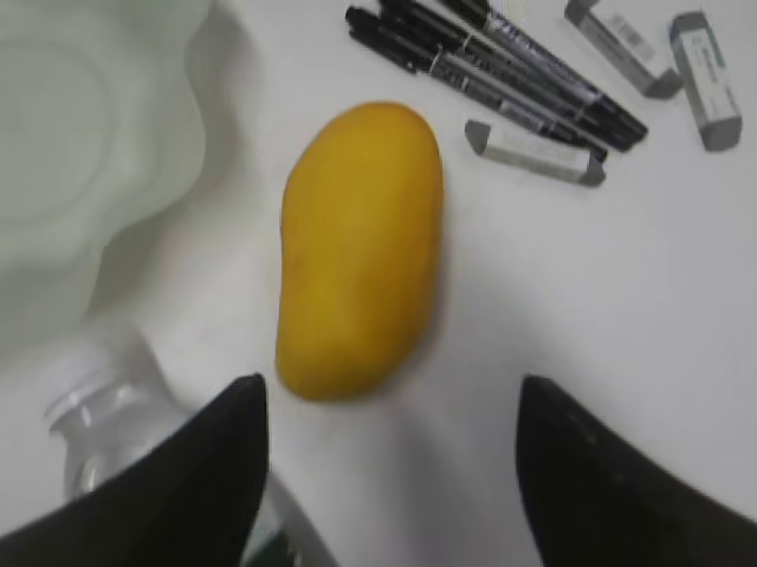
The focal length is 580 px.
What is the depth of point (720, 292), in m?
0.25
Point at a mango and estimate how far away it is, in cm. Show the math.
Position in the image: (363, 197)
Edge pixels: (355, 395), (366, 104)
Apparent size = sqrt((366 - 355)^2 + (395 - 104)^2) = 291 px
Actual size: about 11.0 cm
Distance from the camera = focal length * actual size / apparent size = 580 * 11.0 / 291 = 21.9 cm
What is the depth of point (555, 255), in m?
0.26
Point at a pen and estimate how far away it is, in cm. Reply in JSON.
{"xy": [503, 26], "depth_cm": 27.4}
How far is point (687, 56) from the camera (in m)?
0.26
